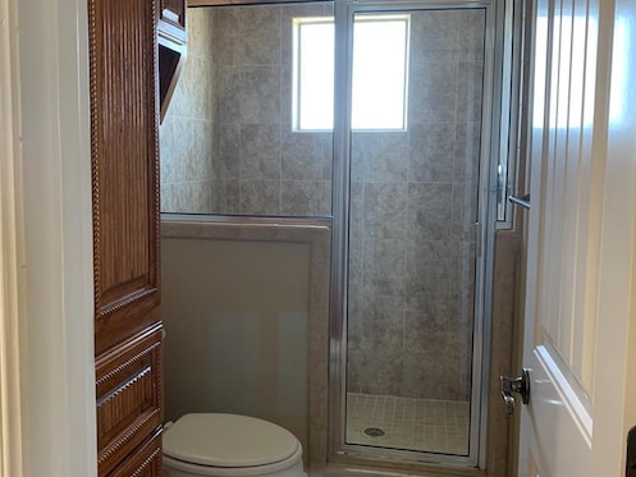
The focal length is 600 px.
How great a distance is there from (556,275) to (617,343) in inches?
13.6

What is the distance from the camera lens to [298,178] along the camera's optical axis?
3190 mm

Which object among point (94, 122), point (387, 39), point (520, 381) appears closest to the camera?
point (94, 122)

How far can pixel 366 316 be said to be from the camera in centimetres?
311

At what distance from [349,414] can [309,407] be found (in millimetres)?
497

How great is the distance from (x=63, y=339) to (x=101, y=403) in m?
0.40

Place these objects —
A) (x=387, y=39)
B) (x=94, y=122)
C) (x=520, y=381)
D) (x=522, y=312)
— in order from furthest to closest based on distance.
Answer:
1. (x=387, y=39)
2. (x=522, y=312)
3. (x=520, y=381)
4. (x=94, y=122)

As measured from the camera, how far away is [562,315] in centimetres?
97

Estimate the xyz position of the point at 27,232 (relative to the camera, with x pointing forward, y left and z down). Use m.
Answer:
(0.53, 0.26, -0.01)

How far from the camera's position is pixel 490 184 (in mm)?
2343

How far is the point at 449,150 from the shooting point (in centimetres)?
296

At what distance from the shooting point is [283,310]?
7.69 ft

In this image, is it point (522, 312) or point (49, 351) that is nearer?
point (49, 351)

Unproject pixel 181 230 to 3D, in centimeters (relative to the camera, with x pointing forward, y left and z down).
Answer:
(238, 55, -3)

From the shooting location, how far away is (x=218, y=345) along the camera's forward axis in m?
2.41

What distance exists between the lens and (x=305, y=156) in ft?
10.4

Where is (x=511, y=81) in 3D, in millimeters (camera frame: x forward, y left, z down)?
(2265, -732, -597)

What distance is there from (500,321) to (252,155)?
5.30ft

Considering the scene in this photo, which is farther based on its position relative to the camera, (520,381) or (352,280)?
(352,280)

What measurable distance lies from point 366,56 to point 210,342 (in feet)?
5.00

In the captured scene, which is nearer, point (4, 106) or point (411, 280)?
point (4, 106)

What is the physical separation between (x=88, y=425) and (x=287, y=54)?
2.72 meters

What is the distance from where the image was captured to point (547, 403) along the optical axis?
1040mm
